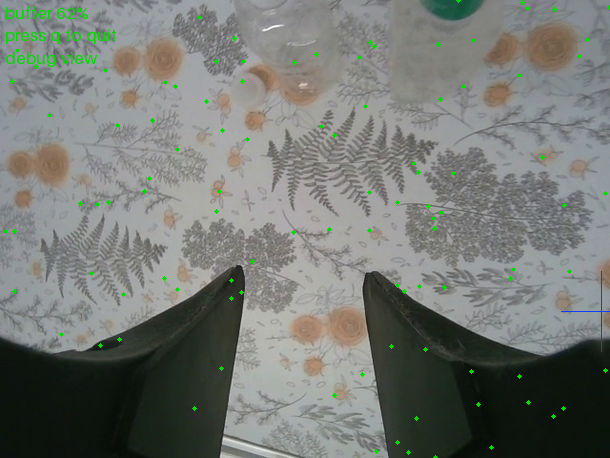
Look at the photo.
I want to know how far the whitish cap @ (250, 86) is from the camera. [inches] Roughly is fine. ~14 inches.
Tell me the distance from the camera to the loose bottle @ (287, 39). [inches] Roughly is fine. ~10 inches.
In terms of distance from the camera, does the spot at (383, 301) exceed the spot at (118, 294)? No.
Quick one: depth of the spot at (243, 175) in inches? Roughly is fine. ~15 inches.
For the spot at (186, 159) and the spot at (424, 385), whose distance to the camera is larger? The spot at (186, 159).
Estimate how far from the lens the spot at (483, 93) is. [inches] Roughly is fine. ~13 inches.
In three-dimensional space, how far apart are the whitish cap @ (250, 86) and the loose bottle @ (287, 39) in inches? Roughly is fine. ~5 inches.
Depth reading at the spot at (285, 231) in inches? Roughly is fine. ~15 inches.
